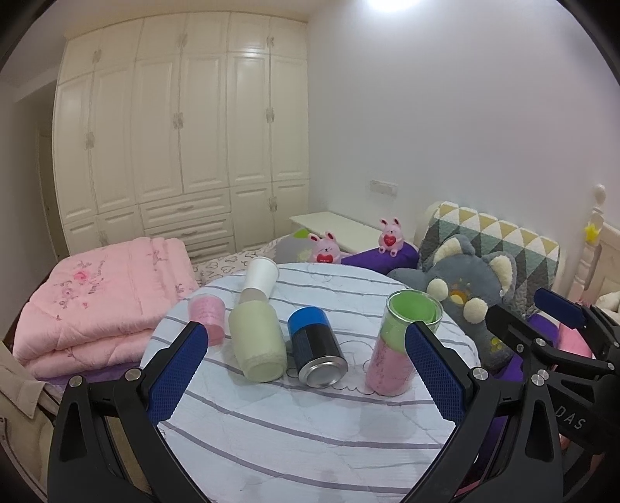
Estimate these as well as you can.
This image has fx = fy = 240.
For my depth test, please say which of the round striped table near column 295, row 437 and the pale green cup near column 258, row 341 is the farther object. Tell me briefly.
Answer: The pale green cup lies farther out.
What's the camera's distance to the spot at column 261, row 190? Report lengths in centimetres. Tell me briefly.
Answer: It's roughly 208.2 centimetres from the lens.
How distant is the round striped table near column 295, row 437 from the pale green cup near column 258, row 341? Report lengths in centimetres. Tell me briefly.
Answer: Around 13.5 centimetres, point to point.
Of the spot at column 171, row 246 and the small pink cup near column 207, row 315, which one is farther from the camera? Tell me briefly.
Answer: The spot at column 171, row 246 is more distant.
